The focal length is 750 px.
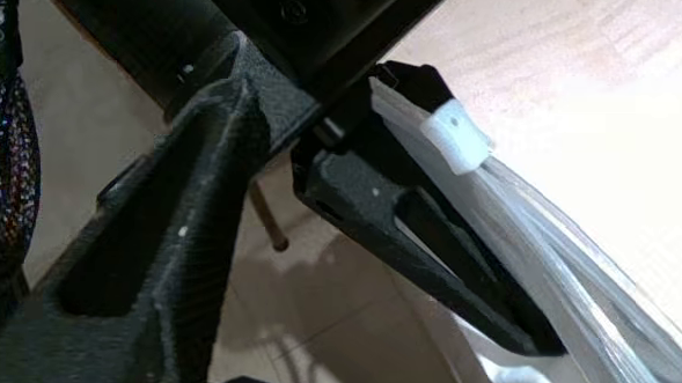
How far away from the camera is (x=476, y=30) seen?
339mm

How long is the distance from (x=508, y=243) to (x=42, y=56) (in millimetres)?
1394

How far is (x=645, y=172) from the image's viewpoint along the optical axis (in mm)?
303

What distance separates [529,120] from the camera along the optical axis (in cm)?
32.0

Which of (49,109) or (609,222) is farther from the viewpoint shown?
(49,109)

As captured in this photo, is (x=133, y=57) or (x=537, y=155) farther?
(x=537, y=155)

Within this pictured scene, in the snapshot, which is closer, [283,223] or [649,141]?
[649,141]

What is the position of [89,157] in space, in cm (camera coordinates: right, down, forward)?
(-41.6, -6.1, 129.3)

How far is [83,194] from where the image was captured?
50.11 inches

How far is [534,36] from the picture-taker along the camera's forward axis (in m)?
0.333

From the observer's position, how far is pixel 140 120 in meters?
1.311

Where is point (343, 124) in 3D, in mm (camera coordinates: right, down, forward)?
(1, -14, 151)

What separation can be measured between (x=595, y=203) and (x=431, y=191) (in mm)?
170

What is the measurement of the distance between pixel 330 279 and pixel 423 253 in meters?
0.994

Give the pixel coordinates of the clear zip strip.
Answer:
(600, 310)

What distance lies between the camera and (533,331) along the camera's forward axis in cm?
16.7

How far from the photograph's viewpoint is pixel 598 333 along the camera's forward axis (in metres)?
0.144

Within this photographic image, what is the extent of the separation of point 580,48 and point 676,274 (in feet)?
0.358
